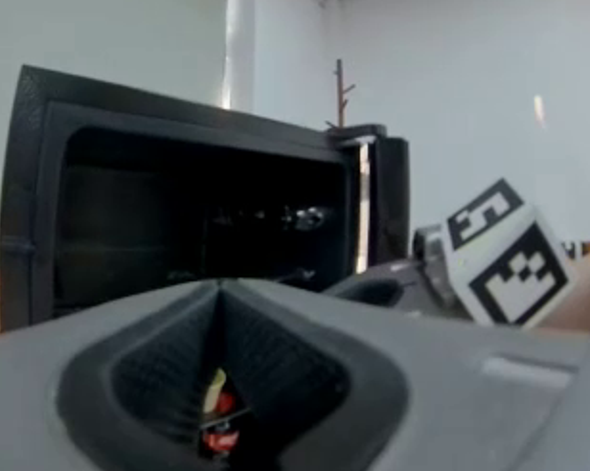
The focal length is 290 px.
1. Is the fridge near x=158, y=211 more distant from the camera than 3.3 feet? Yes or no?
No.
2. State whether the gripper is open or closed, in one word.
Closed
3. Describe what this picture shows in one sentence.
A grey gripper faces an open black box-shaped appliance with a dark interior, with a white block bearing black square markers to its right and pale walls behind.
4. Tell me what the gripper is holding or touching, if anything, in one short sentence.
Something red and yellow shows in the gap between the fingers, but it isn't clear whether the gripper is touching it.
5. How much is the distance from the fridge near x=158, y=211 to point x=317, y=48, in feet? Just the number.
7.2
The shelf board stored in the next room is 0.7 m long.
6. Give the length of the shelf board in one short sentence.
The shelf board is 0.7 m long.
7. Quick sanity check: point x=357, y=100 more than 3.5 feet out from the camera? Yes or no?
Yes.
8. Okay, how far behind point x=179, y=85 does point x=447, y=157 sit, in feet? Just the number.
2.8
